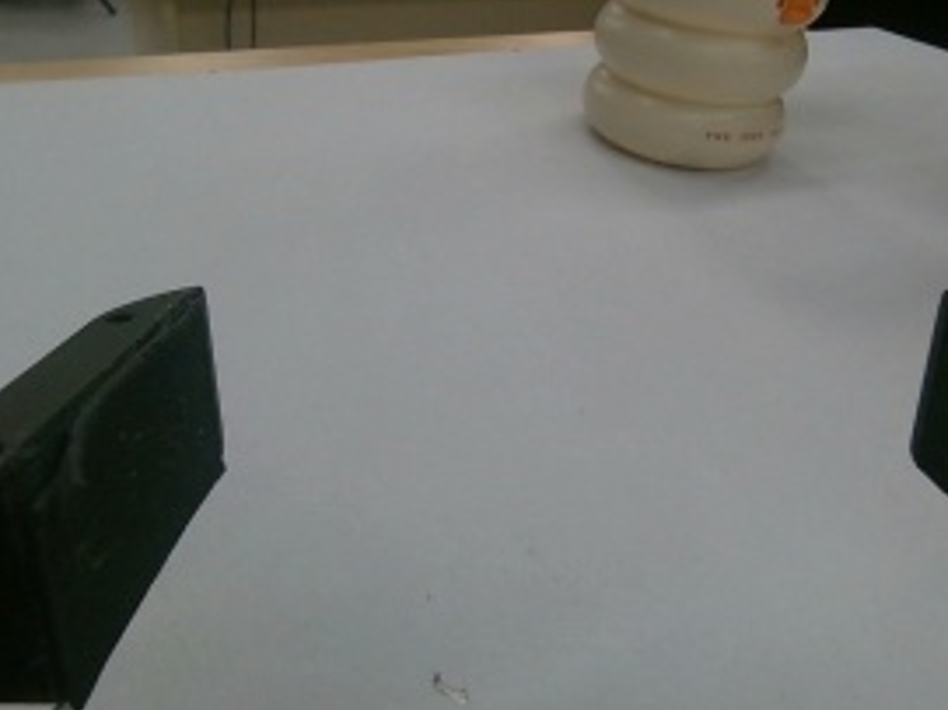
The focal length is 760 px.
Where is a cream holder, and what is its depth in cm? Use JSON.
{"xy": [711, 12], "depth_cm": 32.7}
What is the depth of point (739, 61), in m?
0.34
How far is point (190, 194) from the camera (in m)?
0.30
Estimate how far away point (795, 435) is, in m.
0.22
